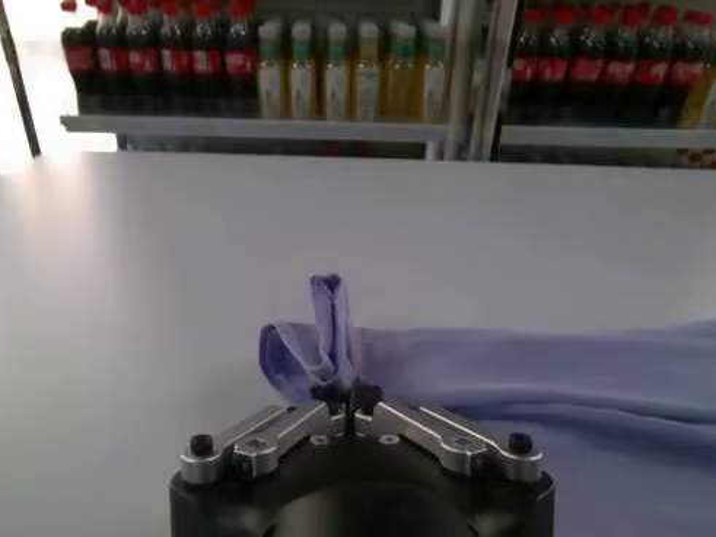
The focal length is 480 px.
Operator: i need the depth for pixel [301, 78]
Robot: 105.3 cm.
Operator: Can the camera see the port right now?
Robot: No.
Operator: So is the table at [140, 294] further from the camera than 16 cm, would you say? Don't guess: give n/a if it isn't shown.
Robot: Yes.
